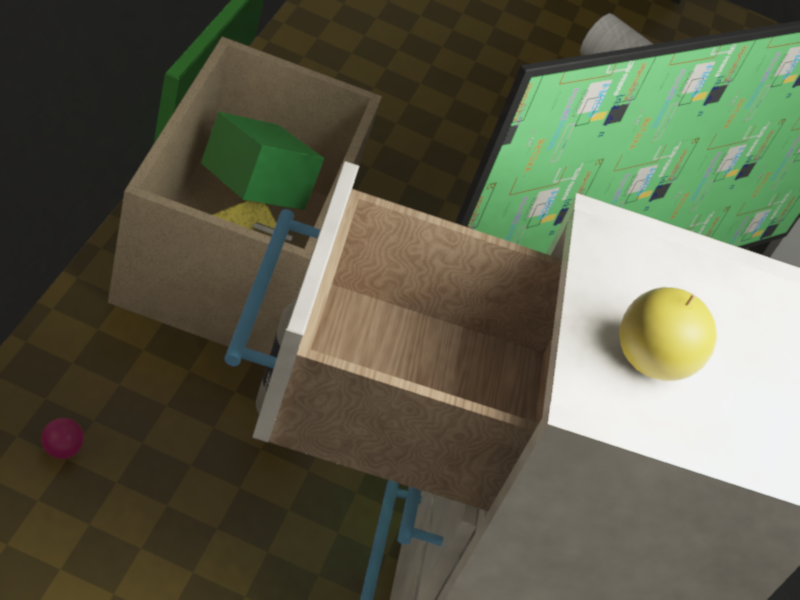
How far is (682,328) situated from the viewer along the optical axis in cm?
82.1

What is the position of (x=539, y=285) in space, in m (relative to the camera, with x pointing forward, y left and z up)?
(1.001, -0.112, 0.012)

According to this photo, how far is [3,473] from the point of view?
3.927 ft

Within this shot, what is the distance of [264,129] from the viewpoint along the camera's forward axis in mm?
1413

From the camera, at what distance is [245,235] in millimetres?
1257

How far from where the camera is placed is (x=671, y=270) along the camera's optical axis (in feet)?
3.105

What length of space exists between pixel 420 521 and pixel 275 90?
0.585m

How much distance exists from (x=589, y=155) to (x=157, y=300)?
49.5 cm

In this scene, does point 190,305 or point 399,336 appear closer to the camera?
point 399,336

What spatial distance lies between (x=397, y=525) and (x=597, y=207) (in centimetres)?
45.8

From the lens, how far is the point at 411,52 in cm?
184.6

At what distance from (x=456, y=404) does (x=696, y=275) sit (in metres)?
0.228

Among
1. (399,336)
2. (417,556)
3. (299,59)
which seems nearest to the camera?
(399,336)

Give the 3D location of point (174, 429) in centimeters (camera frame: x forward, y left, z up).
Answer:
(128.4, 23.2, -13.3)

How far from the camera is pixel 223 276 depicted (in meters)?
1.304

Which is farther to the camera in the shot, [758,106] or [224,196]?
[224,196]

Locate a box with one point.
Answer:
(261, 161)

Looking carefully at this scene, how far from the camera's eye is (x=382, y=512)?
118.0 centimetres
